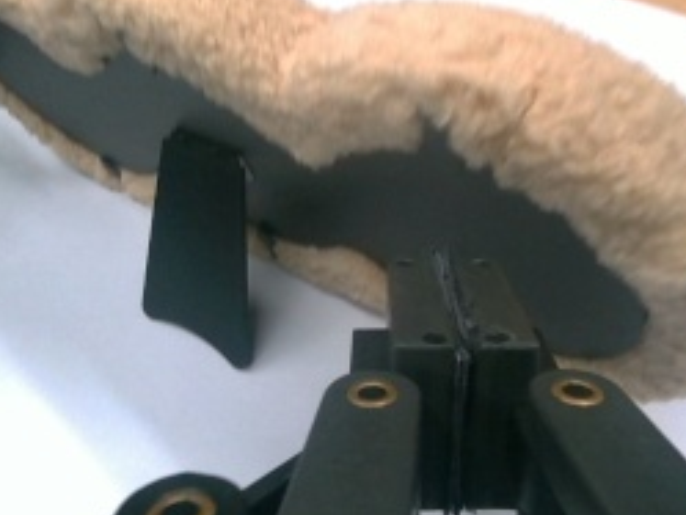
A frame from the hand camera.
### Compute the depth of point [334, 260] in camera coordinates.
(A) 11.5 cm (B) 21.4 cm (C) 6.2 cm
B

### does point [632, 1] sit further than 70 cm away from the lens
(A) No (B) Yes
A

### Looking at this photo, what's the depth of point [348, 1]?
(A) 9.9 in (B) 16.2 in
B

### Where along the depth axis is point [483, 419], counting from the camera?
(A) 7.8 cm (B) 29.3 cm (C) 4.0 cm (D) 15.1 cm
A

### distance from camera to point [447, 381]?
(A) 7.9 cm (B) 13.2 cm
A

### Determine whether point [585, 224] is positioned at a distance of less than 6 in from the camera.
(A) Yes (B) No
A

